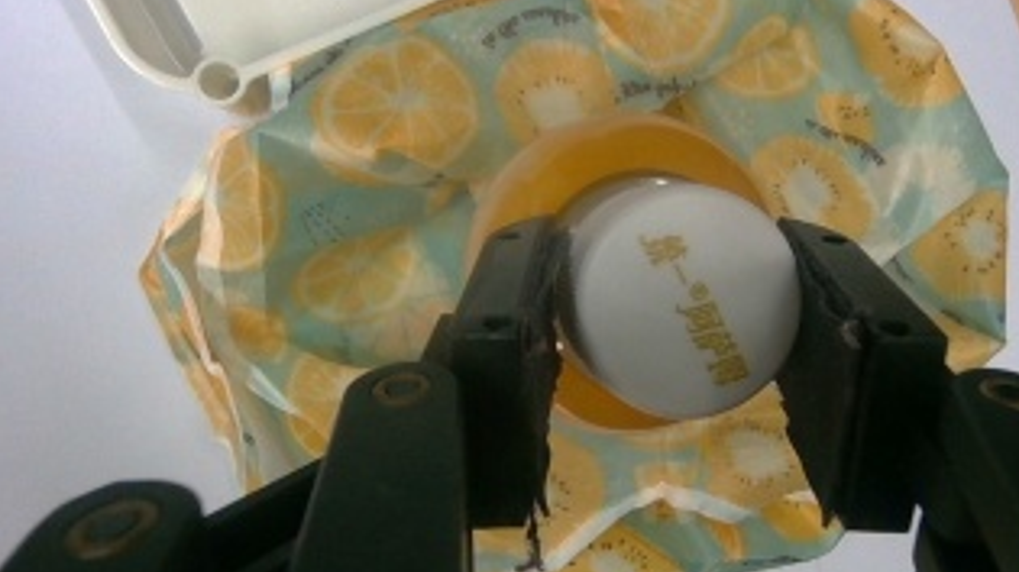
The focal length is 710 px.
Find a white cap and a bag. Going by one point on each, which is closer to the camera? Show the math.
White cap: pixel (671, 298), depth ~ 8.9 cm
Bag: pixel (399, 101), depth ~ 20.3 cm
Depths: 8.9 < 20.3
Closer to the camera: white cap
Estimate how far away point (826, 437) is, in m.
0.082
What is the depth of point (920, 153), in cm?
23.6
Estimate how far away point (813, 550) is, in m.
0.268
